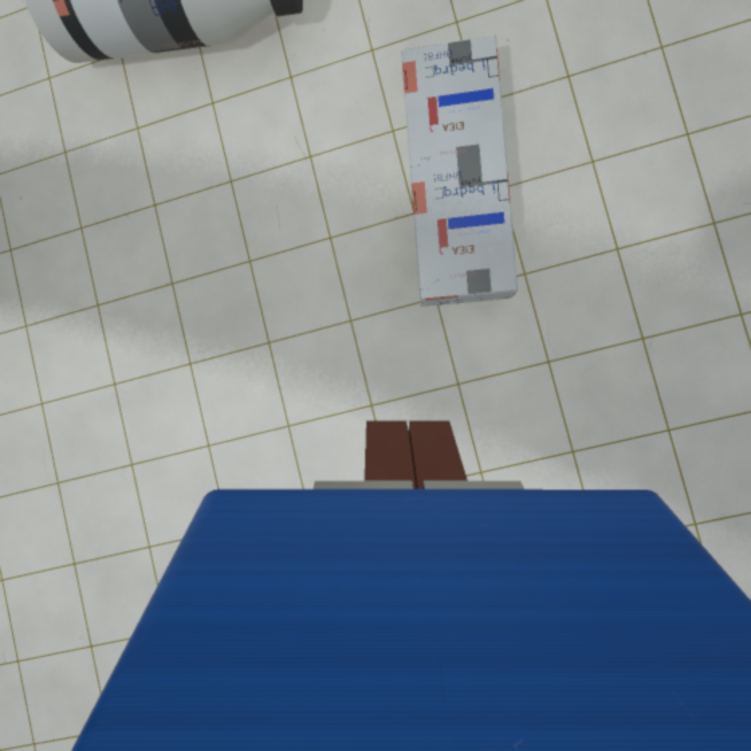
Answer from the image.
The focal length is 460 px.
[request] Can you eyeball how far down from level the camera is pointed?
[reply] 83 deg
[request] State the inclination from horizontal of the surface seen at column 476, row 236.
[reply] 0 deg
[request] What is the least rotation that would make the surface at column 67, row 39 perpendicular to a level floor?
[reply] 16 deg
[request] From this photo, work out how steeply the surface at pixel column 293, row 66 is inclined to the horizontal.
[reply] 0 deg
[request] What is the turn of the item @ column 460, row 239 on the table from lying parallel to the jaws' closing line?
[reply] 86 deg
